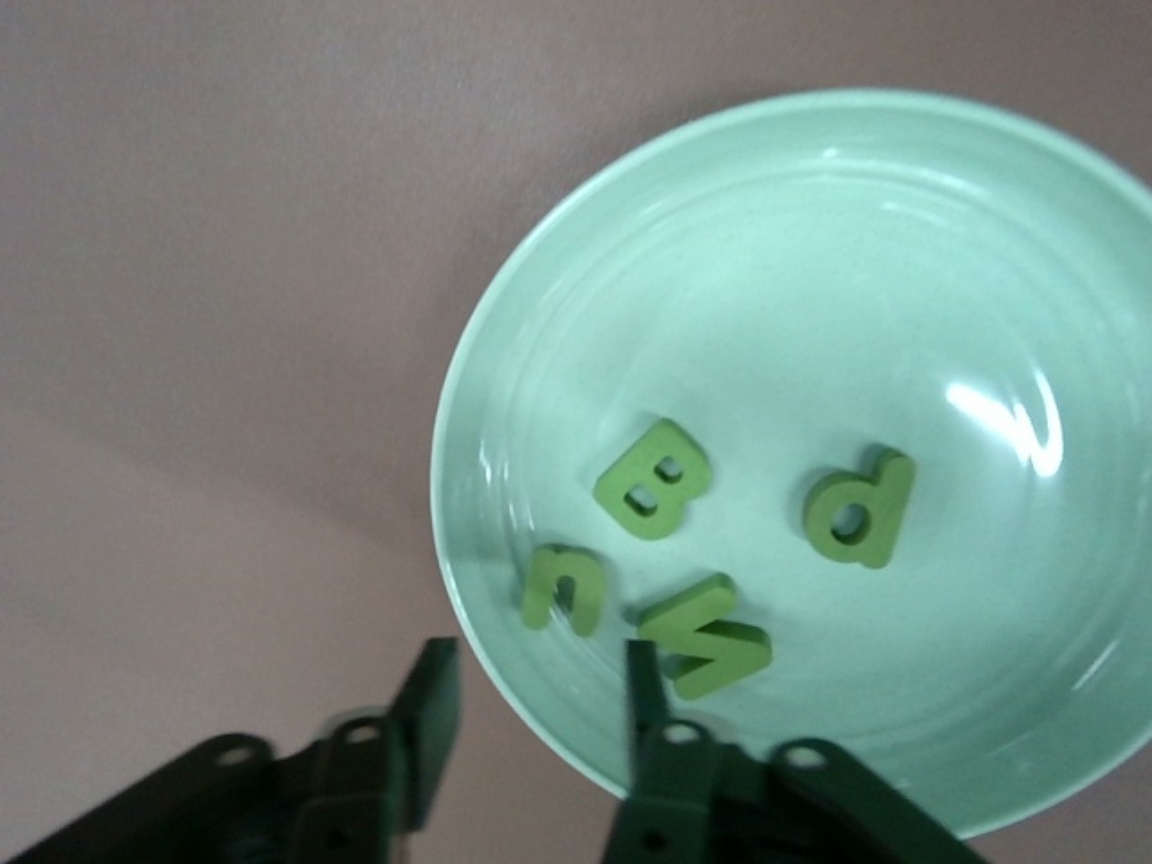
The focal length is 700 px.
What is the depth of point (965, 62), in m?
0.167
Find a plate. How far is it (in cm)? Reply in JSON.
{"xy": [814, 283], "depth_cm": 18.1}
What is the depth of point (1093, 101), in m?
0.165
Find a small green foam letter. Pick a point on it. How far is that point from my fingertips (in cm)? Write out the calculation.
Where the fingertips would meet: at (538, 703), depth: about 16.4 cm
Small green foam letter: at (661, 472), depth: about 19.6 cm
Ahead = object depth - fingertip depth = 19.6 - 16.4 = 3.2 cm
Right of the fingertips: about 3.3 cm
Down from the fingertips: about -5.3 cm
Straight-line distance = sqrt(ahead^2 + right^2 + down^2) = sqrt(3.2^2 + 3.3^2 + (-5.3)^2) = 7.0 cm
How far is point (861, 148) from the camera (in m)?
0.162
